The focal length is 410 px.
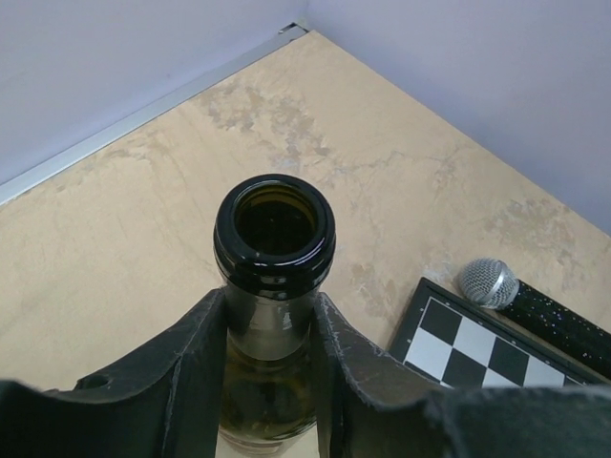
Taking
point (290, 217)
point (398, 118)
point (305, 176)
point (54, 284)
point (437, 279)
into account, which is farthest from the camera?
point (398, 118)

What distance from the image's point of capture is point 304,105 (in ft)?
1.760

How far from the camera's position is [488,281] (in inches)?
15.65

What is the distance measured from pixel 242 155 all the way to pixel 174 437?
0.419 meters

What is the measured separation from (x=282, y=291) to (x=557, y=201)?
55.7 centimetres

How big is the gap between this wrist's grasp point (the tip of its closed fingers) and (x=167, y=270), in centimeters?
26.3

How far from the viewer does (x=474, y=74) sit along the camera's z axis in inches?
21.05

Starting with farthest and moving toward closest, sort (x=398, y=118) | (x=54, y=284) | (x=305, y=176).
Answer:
(x=398, y=118), (x=305, y=176), (x=54, y=284)

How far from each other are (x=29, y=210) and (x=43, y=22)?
0.172 meters

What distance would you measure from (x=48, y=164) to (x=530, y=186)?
58.0 centimetres

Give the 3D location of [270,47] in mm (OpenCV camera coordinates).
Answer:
(-51, -260, 586)

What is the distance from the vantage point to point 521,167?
0.562 metres

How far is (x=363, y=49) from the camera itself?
2.007ft

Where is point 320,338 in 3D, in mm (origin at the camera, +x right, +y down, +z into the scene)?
(4, 29, 109)

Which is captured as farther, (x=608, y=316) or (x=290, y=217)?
(x=608, y=316)

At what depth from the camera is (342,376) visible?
76 millimetres

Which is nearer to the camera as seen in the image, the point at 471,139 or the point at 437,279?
the point at 437,279

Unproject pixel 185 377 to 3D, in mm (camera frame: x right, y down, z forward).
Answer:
(-25, 31, 85)

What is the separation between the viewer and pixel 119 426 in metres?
0.053

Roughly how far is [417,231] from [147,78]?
0.364 m

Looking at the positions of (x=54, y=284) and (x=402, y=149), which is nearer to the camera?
(x=54, y=284)

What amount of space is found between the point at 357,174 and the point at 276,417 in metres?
0.369

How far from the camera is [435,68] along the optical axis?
56.1 cm

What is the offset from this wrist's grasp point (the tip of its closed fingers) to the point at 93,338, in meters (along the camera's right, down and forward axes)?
(-0.167, 0.067, 0.191)

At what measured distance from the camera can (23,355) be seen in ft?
1.052

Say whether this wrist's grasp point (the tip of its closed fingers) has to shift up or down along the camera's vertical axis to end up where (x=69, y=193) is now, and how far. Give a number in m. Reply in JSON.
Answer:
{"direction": "up", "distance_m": 0.062}

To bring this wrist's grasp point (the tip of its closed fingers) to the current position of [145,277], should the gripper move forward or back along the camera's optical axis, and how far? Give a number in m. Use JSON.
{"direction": "forward", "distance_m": 0.227}
